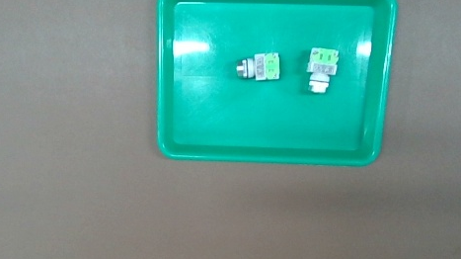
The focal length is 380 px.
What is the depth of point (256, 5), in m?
0.56
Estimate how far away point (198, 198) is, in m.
0.63
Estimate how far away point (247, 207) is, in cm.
63.0
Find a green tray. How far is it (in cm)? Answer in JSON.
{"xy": [273, 153], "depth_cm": 59.8}
